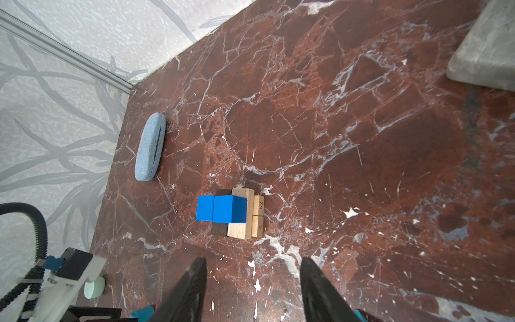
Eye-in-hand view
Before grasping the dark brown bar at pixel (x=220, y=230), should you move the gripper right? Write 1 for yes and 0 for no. 0
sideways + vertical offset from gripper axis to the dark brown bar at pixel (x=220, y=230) left by 1.5 inches and down by 4.0 inches
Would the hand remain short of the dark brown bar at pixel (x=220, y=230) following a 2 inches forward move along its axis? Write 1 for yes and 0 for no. 1
